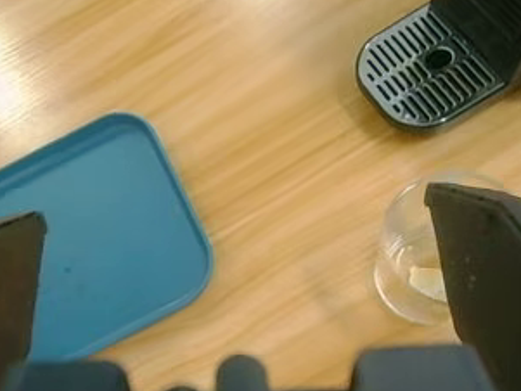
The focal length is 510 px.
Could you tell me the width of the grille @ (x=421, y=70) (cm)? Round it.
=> 8 centimeters.
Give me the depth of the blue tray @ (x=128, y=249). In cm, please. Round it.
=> 38 centimeters.
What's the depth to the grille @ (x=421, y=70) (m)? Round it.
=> 0.36 meters.
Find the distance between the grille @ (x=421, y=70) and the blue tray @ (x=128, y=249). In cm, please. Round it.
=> 24 centimeters.
